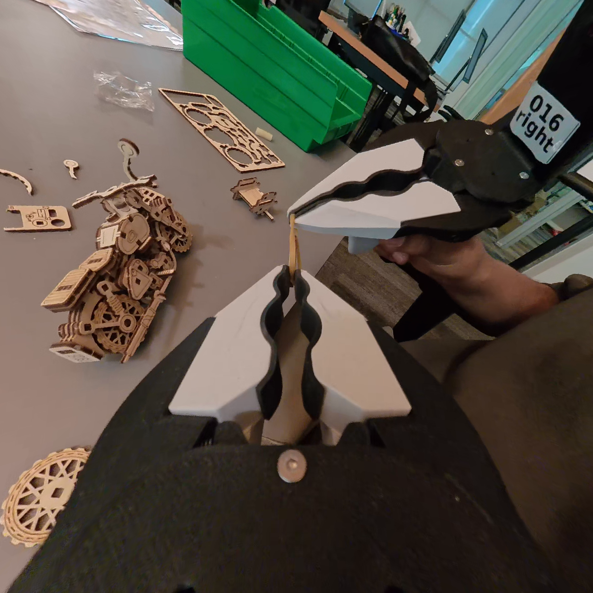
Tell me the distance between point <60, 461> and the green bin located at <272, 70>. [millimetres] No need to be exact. Approx. 490 mm.
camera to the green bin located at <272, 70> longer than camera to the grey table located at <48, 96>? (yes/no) Yes.
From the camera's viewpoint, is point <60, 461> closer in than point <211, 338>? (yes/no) No.
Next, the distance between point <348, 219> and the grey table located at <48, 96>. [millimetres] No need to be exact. Approx. 317 mm.
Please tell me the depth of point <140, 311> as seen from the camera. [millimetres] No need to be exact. Approx. 155 mm.
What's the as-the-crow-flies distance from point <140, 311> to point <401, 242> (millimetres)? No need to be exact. Approx. 192 mm.
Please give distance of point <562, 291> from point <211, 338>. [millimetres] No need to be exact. Approx. 367 mm.
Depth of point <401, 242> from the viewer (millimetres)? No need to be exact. Approx. 196 mm.
